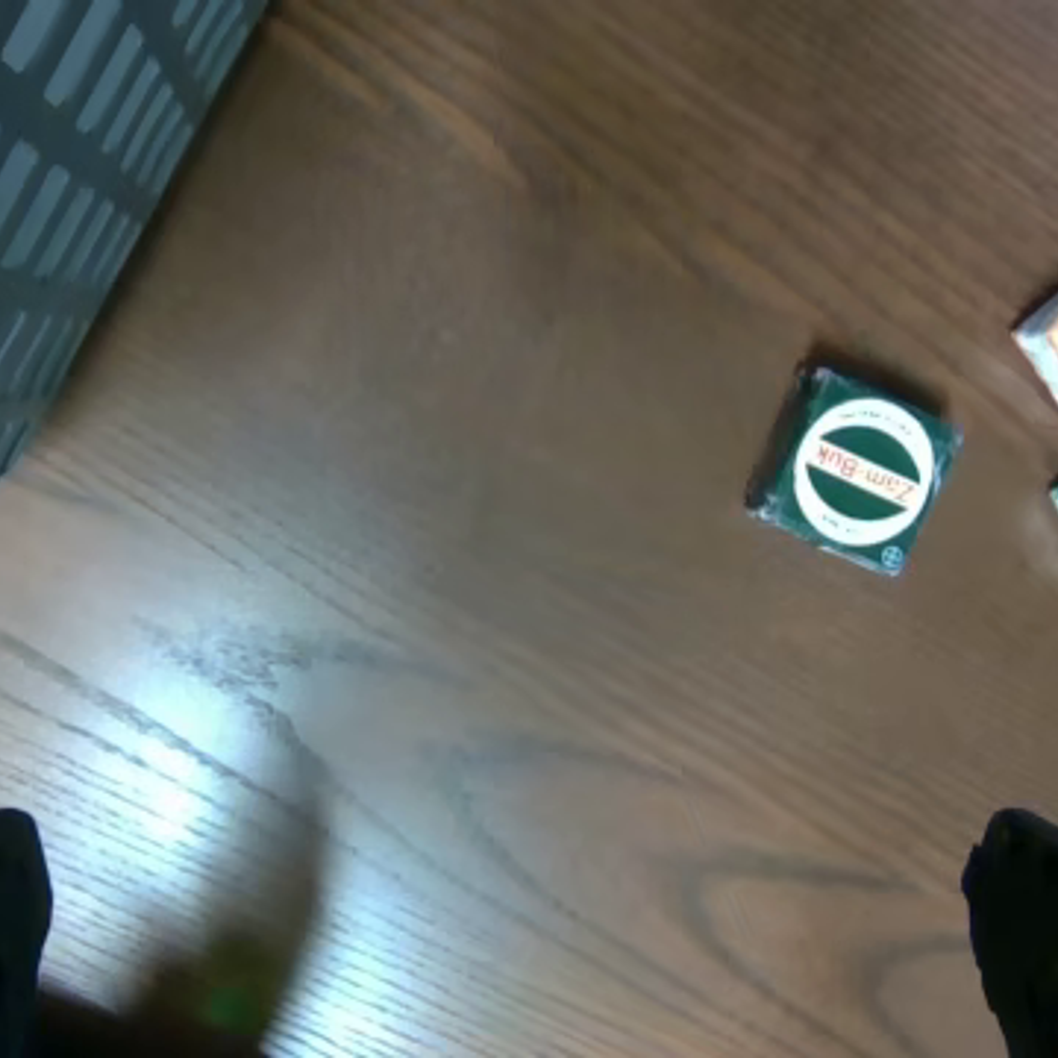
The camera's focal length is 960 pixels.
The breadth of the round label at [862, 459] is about 54 millimeters.
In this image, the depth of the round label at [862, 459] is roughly 362 millimeters.
